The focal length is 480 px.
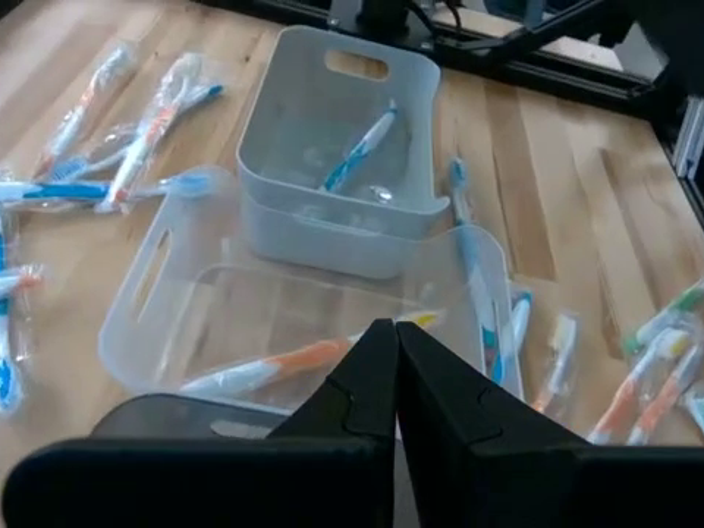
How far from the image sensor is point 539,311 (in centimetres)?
39.0

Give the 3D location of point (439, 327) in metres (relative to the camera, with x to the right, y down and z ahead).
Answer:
(0.065, 0.048, 0.356)

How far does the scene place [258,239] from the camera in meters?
0.34

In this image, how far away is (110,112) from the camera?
0.43 metres

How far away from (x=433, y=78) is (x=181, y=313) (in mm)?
296

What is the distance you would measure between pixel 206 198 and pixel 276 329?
0.423ft

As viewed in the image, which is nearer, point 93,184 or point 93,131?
point 93,184

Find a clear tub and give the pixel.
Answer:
[304,330]

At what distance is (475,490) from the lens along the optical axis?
56 millimetres

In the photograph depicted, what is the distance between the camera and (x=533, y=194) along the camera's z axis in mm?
490

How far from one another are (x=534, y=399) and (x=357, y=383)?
0.30m

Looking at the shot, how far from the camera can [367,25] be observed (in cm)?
57.4

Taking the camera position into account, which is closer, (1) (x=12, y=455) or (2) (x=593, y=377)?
(1) (x=12, y=455)

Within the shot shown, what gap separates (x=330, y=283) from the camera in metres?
0.36

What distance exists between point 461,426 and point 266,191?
25.7 centimetres

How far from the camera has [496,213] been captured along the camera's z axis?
458mm

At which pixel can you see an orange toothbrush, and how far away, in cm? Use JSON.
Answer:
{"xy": [275, 364], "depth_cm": 30.5}

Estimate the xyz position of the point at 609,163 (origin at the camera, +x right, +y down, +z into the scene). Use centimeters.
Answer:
(30.4, -11.8, 55.8)

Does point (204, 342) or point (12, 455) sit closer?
point (12, 455)
